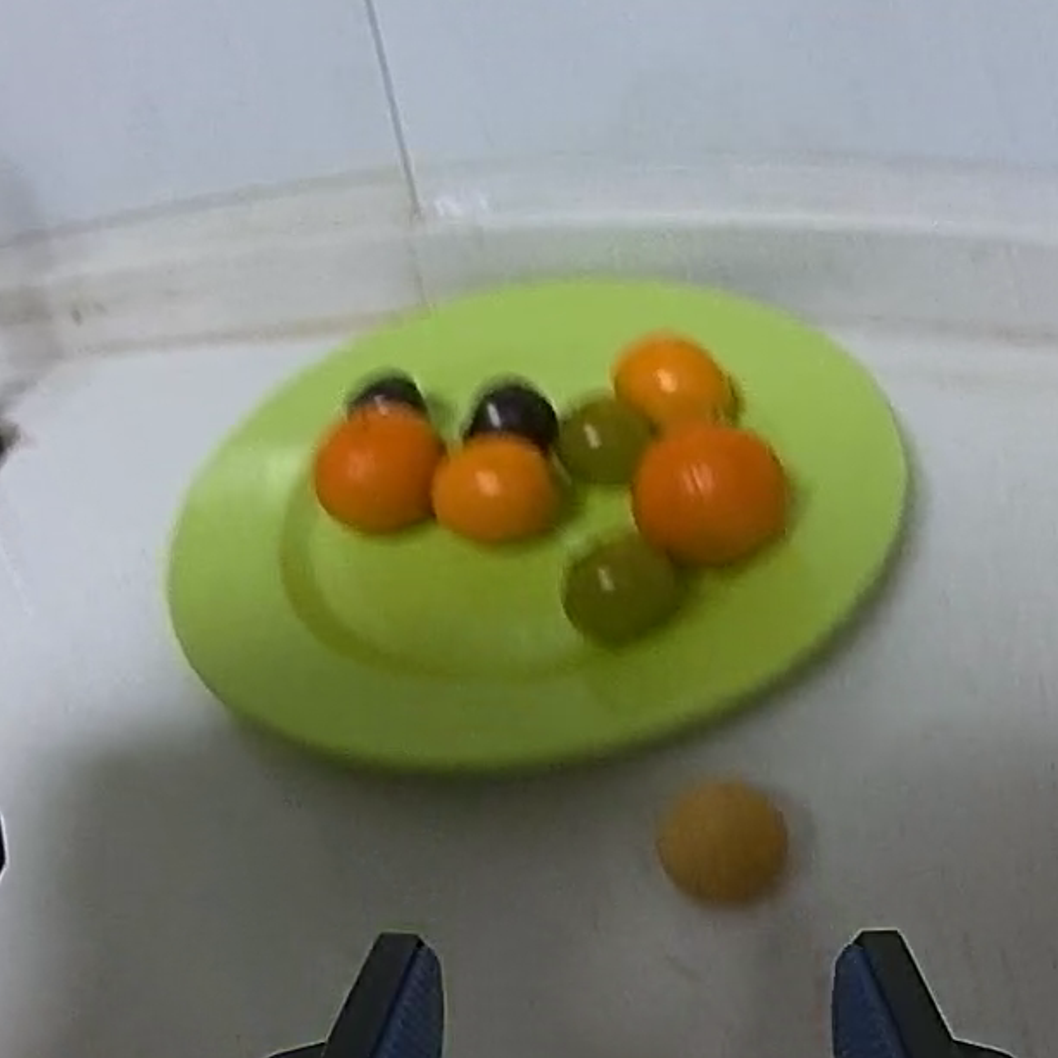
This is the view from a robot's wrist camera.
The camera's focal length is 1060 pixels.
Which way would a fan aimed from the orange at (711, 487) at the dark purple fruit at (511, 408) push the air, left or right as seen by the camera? Left
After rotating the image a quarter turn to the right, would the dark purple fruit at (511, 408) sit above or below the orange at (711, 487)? Above
